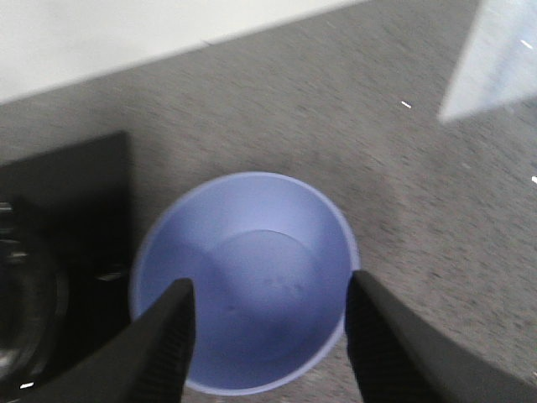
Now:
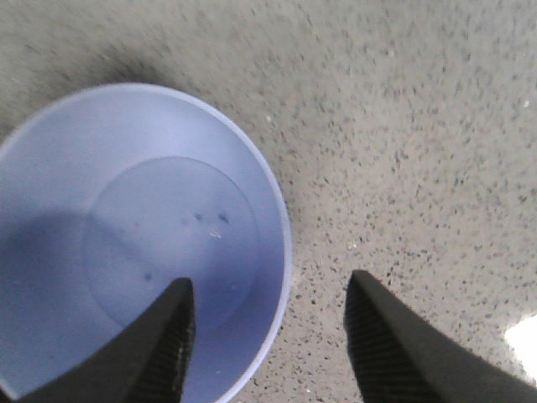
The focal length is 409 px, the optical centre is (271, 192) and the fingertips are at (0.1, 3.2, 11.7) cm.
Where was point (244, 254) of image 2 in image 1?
[306, 314]
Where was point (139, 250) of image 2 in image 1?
[231, 288]
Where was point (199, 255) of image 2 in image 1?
[272, 306]
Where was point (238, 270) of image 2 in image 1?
[299, 322]
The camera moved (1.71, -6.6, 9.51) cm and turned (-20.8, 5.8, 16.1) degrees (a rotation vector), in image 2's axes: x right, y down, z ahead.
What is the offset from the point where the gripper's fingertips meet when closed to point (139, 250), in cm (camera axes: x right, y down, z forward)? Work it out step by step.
In image 1: (231, 288)
Lens distortion: small
Corrected for the turn = (231, 288) rotated by (20.8, -5.8, -16.1) degrees = (197, 153)
Parallax in y = 153 - 250 = -97 px
Pixels from centre = 153 - 192 = -39 px
Depth = (focal length · move down - pixels from centre · move ahead) / parallax = (409 · (-6.6) - (-39) · 9.51) / (-97) = (-2699.4 - (-370.89)) / (-97) = -2328.51 / (-97) = 24.0 cm
Right of the camera = (x - centre x) · depth / focal length = (139 - 271) · 24.0 / 409 = -7.7 cm
Down from the camera = (y - centre y) · depth / focal length = (250 - 192) · 24.0 / 409 = 3.4 cm
From the fingertips = (right, down, depth) - fingertips = (-7.7, 3.4, 24.0) - (0.1, 3.2, 11.7) = (-7.8, 0.2, 12.3) cm
Would the fingertips close on that exact spot? no
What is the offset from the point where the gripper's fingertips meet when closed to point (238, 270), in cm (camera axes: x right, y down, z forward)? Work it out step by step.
In image 1: (299, 322)
Lens distortion: small
Corrected for the turn = (299, 322) rotated by (20.8, -5.8, -16.1) degrees = (270, 164)
Parallax in y = 164 - 270 = -106 px
Pixels from centre = 164 - 192 = -28 px
Depth = (focal length · move down - pixels from centre · move ahead) / parallax = (409 · (-6.6) - (-28) · 9.51) / (-106) = (-2699.4 - (-266.28)) / (-106) = -2433.12 / (-106) = 23.0 cm
Right of the camera = (x - centre x) · depth / focal length = (238 - 271) · 23.0 / 409 = -1.9 cm
Down from the camera = (y - centre y) · depth / focal length = (270 - 192) · 23.0 / 409 = 4.4 cm
From the fingertips = (right, down, depth) - fingertips = (-1.9, 4.4, 23.0) - (0.1, 3.2, 11.7) = (-2.0, 1.2, 11.3) cm
Would the fingertips close on that exact spot? no
